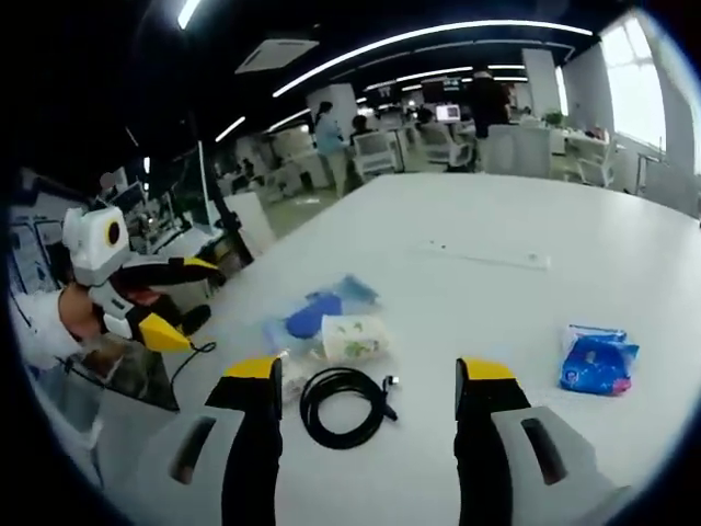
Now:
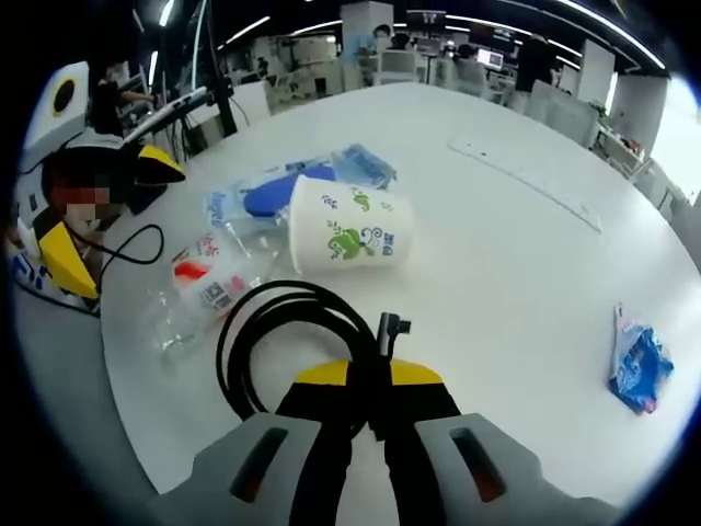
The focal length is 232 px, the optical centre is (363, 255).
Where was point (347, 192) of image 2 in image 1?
[350, 323]
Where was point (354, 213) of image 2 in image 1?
[355, 333]
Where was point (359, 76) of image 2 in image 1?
[341, 163]
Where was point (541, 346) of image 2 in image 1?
hidden
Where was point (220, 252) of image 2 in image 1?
[289, 365]
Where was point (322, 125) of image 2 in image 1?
[321, 251]
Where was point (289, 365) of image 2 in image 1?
[337, 414]
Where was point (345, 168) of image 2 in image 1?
[346, 295]
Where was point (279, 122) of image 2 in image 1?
[285, 251]
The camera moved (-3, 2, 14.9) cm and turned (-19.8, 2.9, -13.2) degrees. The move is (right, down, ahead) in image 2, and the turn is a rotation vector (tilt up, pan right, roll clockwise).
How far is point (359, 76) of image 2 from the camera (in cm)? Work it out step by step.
Same point in image 1: (341, 163)
Lens distortion: too large to triangulate
Estimated depth ≈ 274.2 cm
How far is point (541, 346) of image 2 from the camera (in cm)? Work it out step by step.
Same point in image 1: hidden, so can't triangulate
Estimated depth ≈ 13.3 cm
